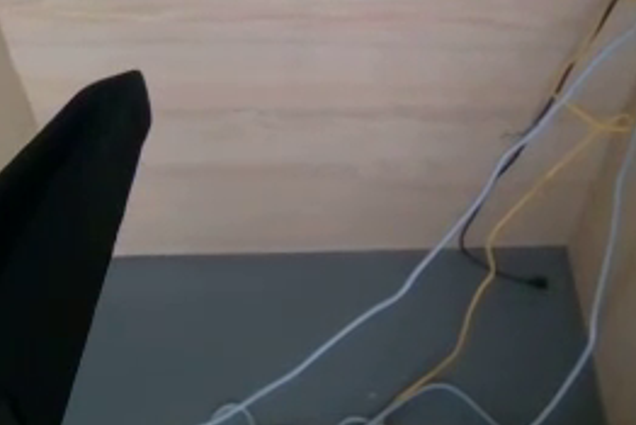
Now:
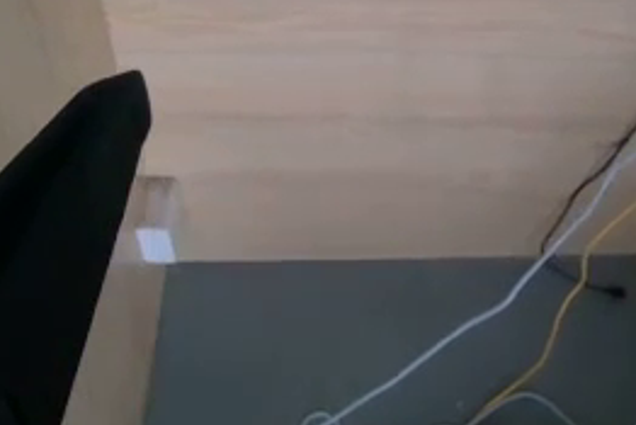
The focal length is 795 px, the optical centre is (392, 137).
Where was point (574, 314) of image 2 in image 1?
[486, 305]
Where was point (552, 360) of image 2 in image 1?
[466, 351]
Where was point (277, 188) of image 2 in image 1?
[187, 179]
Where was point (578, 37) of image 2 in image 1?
[469, 26]
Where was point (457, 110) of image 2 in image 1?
[357, 100]
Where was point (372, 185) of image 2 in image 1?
[282, 177]
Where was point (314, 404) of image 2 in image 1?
[224, 394]
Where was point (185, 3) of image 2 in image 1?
out of view
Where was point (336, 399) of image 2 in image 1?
[247, 389]
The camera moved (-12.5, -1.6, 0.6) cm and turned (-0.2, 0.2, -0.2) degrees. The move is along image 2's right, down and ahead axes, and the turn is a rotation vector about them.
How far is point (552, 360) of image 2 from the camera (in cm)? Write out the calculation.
Same point in image 1: (466, 351)
Lens distortion: small
With the camera's turn undone = (466, 351) rotated by (0.2, -0.2, 0.2) degrees = (462, 348)
Parallax in x = 462 - 552 = -90 px
Pixels from centre = 462 - 392 = 70 px
Depth = (focal length * move right - pixels from centre * move ahead) / parallax = (795 * (-12.5) - 70 * 0.6) / (-90) = (-9937.5 - 42) / (-90) = -9979.5 / (-90) = 110.9 cm
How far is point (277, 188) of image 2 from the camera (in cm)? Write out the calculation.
Same point in image 1: (187, 179)
Lens distortion: small
With the camera's turn undone = (187, 179) rotated by (0.2, -0.2, 0.2) degrees = (184, 176)
Parallax in x = 184 - 277 = -93 px
Pixels from centre = 184 - 392 = -208 px
Depth = (focal length * move right - pixels from centre * move ahead) / parallax = (795 * (-12.5) - (-208) * 0.6) / (-93) = (-9937.5 - (-124.8)) / (-93) = -9812.7 / (-93) = 105.5 cm
